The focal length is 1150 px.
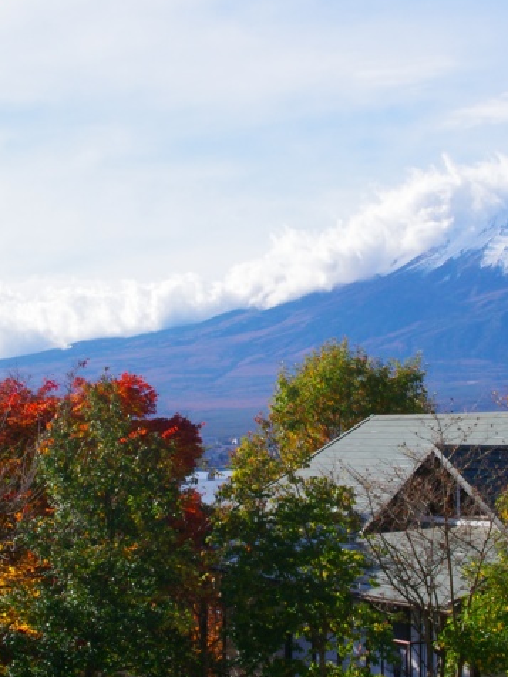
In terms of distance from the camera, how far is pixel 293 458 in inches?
688

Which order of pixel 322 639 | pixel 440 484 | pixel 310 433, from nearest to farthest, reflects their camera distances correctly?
pixel 322 639 < pixel 440 484 < pixel 310 433

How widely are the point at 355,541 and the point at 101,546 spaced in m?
3.84

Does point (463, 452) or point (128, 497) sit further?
point (463, 452)

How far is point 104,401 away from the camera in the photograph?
1483 centimetres

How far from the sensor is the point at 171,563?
43.5 feet

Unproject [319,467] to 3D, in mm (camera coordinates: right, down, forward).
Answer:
(1314, 2586, 23061)

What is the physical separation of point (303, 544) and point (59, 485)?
2924 mm

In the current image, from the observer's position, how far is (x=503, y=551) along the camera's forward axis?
41.2ft

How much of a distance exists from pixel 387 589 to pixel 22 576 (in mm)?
6155

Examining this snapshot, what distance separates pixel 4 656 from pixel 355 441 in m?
11.2

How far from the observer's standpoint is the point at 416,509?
14294 mm

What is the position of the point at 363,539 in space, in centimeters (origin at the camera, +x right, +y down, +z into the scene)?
(138, 254, 1452)

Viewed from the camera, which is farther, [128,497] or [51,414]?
[51,414]

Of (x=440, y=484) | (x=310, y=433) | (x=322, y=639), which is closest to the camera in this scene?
(x=322, y=639)

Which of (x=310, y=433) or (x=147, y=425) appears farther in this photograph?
(x=310, y=433)

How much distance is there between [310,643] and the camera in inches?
536

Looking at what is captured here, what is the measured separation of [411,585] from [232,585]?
2.10 meters

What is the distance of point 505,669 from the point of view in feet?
41.3

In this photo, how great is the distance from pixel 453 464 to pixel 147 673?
687 centimetres

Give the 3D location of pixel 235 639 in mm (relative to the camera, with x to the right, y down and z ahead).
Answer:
(-216, 3537, 13532)

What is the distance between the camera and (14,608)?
1302cm

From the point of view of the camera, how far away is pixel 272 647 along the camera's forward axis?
13.4 meters
